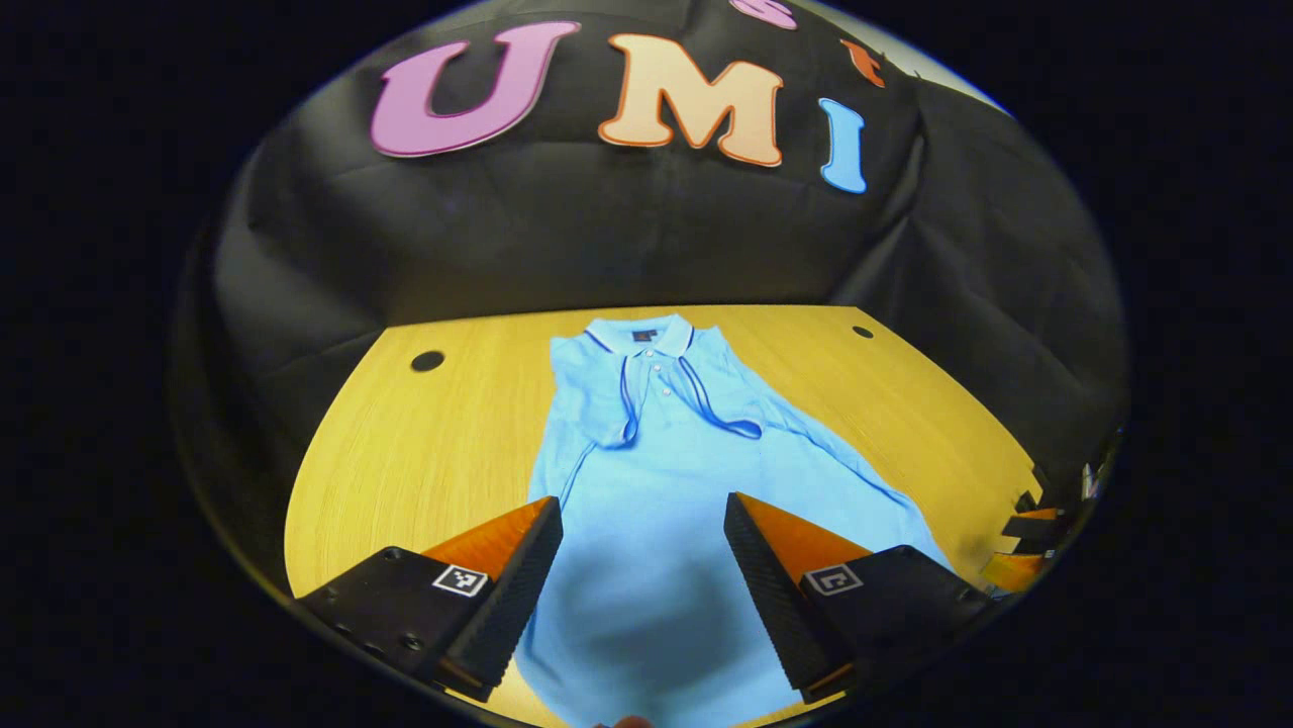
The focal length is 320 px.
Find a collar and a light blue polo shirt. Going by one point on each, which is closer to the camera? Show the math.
Collar: pixel (612, 332), depth ≈ 44.0 cm
Light blue polo shirt: pixel (675, 433), depth ≈ 30.5 cm
Comparison: 30.5 < 44.0
Closer: light blue polo shirt
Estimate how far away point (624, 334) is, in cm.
44.6
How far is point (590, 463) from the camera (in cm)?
26.6
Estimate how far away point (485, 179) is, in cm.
34.5
